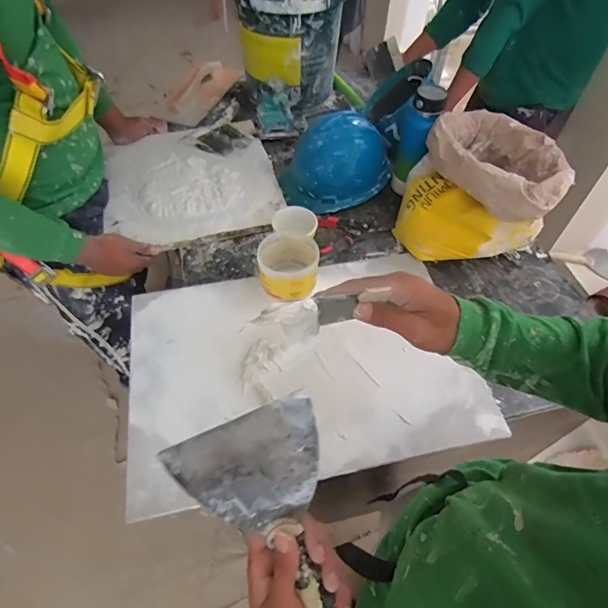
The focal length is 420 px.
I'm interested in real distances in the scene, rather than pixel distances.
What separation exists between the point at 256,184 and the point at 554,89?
0.943 metres

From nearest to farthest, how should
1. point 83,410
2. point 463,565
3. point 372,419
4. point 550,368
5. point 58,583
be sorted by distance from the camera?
point 463,565 → point 550,368 → point 372,419 → point 58,583 → point 83,410

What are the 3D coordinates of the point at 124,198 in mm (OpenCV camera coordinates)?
(-418, -246, 991)

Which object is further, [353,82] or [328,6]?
[353,82]

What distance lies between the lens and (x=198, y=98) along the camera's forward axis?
4.108 ft

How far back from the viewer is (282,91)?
108.4 cm

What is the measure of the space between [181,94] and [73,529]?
1329 millimetres

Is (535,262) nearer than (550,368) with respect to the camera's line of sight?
No

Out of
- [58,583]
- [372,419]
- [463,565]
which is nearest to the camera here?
[463,565]

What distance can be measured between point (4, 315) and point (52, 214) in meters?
0.932

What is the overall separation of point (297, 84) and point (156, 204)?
1.752 feet

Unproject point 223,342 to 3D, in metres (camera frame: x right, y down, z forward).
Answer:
(-0.151, 0.072, 0.790)

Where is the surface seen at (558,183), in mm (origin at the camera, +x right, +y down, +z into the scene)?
(452, -214, 753)

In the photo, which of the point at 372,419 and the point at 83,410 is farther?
the point at 83,410

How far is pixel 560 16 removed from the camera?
1.117 m

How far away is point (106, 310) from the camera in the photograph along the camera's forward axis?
42.34 inches

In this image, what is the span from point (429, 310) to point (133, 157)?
96.7 cm

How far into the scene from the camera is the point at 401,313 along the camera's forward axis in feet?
1.224

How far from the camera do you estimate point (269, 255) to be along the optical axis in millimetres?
876

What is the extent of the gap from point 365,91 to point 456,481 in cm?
122.0

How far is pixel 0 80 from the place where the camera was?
646mm

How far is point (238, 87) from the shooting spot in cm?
134.7

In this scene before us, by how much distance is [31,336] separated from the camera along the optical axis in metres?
1.549
